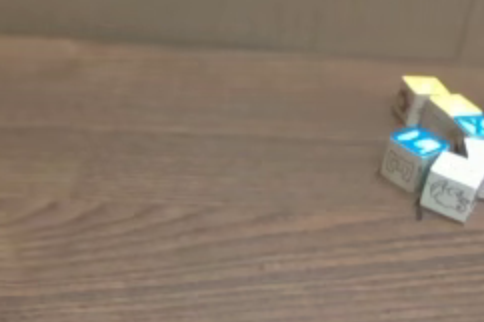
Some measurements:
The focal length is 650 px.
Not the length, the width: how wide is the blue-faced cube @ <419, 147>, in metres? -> 0.031
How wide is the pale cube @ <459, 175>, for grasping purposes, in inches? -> 1.1
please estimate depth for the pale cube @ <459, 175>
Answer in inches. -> 15.9
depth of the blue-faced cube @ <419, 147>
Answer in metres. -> 0.429
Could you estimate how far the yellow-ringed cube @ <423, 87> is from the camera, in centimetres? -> 50.8
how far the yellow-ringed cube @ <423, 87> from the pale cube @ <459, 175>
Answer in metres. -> 0.122
